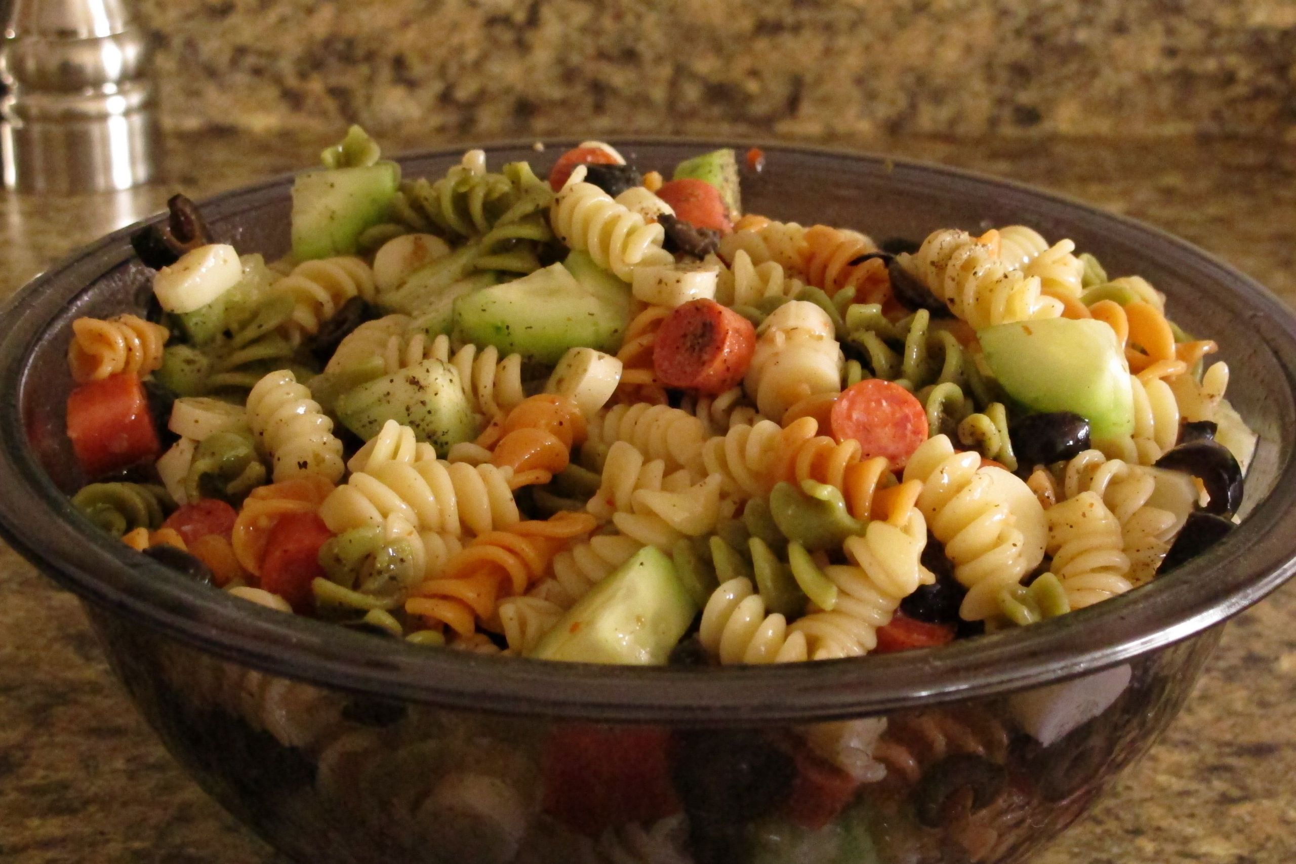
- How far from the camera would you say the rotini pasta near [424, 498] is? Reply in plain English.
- 0.458 m.
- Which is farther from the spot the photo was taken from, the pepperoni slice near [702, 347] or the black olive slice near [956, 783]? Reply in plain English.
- The pepperoni slice, by depth.
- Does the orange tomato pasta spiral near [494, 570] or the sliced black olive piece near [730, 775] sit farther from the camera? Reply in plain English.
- That's the orange tomato pasta spiral.
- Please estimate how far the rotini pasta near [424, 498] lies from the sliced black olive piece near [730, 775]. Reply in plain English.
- approx 0.106 m
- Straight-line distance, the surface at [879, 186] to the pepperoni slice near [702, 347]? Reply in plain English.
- Straight line: 0.167 m.
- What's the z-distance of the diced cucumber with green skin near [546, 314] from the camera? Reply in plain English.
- It's roughly 0.502 m from the lens.
